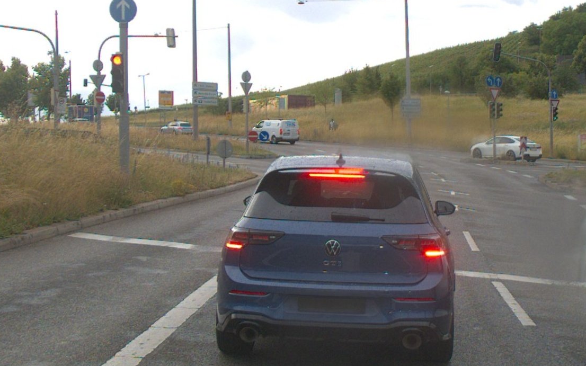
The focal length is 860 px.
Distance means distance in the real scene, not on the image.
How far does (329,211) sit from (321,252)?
27 cm

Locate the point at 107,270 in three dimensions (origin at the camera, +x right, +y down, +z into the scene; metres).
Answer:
(-2.23, 1.00, 10.54)

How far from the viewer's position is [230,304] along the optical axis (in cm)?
593

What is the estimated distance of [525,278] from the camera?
1048cm

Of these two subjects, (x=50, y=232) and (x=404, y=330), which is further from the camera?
(x=50, y=232)

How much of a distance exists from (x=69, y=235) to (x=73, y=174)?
2012 mm

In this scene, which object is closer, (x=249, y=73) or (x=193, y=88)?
(x=249, y=73)

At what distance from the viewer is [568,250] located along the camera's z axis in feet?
44.9

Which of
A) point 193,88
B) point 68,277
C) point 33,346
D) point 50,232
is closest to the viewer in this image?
point 33,346

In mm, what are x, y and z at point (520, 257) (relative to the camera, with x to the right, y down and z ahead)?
(3391, 1056, 12642)

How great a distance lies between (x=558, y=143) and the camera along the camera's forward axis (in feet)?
182

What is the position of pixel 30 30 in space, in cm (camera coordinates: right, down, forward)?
(-1305, -724, 4328)

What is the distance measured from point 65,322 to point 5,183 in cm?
664

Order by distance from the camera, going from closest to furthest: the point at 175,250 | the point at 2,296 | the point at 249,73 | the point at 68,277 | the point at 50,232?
the point at 2,296
the point at 68,277
the point at 175,250
the point at 50,232
the point at 249,73

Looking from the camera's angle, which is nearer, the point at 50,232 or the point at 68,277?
the point at 68,277

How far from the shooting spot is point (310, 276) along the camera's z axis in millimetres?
5764

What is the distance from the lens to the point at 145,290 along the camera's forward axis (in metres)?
9.17

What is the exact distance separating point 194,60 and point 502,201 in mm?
39355

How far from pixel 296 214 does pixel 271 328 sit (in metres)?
0.74

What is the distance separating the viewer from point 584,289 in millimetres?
9665

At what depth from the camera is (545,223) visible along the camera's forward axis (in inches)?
702

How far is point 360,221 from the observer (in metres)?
5.83

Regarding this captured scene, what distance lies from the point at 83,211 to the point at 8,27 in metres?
30.6
